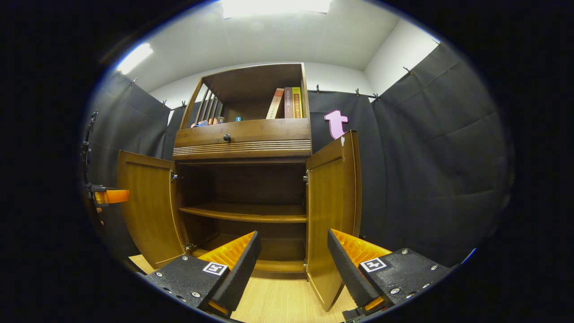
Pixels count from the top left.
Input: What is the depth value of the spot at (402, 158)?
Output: about 0.765 meters
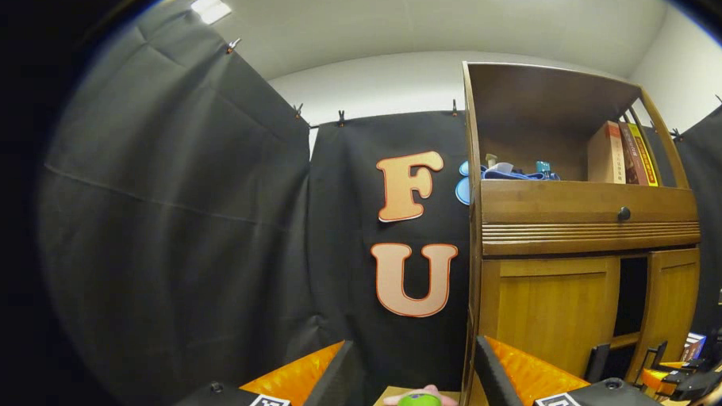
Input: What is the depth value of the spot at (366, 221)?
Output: about 1.016 meters
